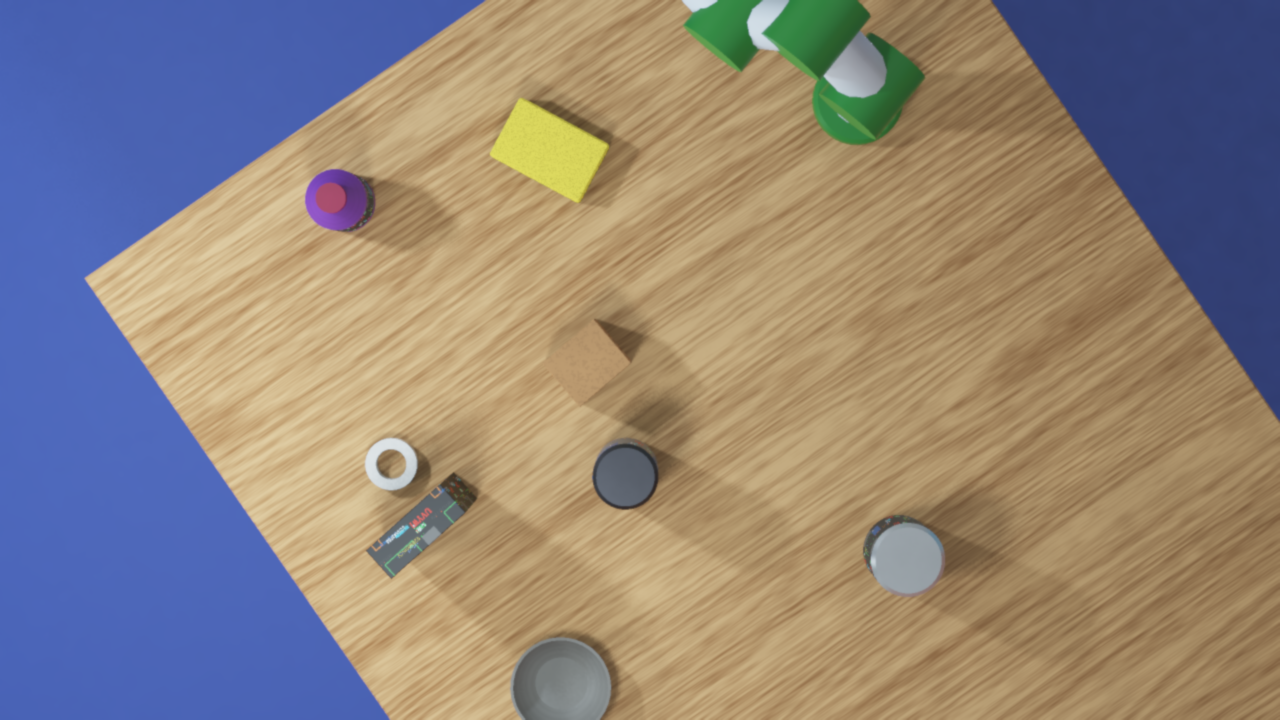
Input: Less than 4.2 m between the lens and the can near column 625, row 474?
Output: yes
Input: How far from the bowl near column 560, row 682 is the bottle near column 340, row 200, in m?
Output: around 0.55 m
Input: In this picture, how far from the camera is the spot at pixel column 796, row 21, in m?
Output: around 2.49 m
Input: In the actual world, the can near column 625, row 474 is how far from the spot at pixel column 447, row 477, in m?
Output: around 0.18 m
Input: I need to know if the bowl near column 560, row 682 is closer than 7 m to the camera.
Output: yes
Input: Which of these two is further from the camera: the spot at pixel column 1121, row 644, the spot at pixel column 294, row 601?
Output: the spot at pixel column 294, row 601
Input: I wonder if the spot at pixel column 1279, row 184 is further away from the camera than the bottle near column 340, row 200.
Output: yes
